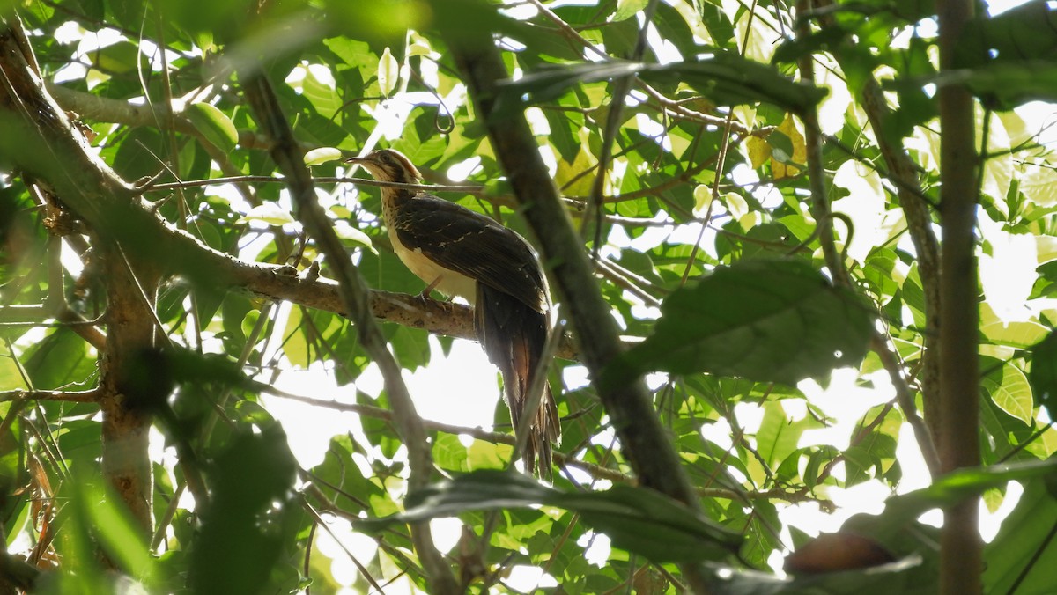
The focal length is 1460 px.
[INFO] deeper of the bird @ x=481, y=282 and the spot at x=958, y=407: The bird @ x=481, y=282
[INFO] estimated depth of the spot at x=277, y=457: 45.4 centimeters
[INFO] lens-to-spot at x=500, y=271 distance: 109.4 centimeters
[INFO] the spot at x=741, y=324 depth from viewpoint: 50.6 centimeters
